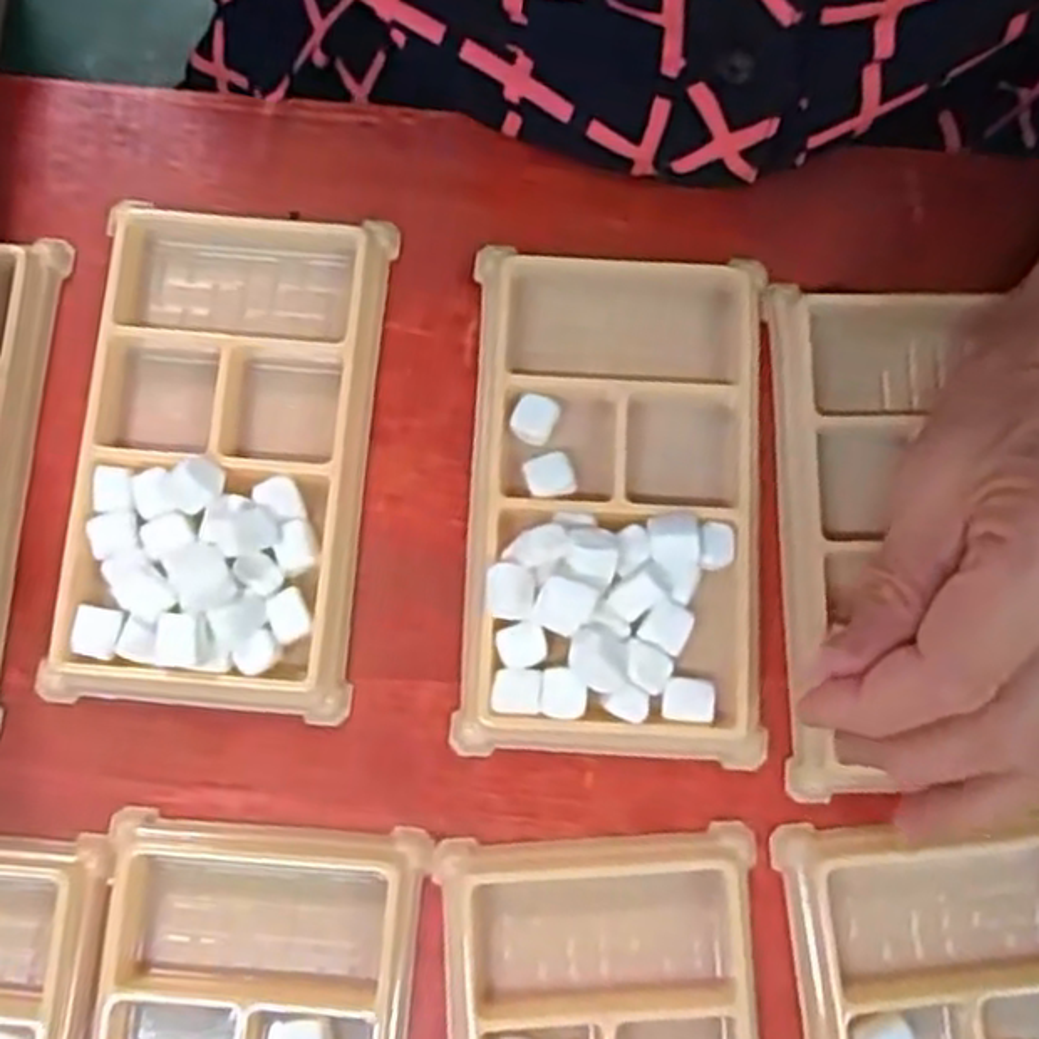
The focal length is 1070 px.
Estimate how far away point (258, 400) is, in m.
0.277
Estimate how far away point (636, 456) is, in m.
0.272
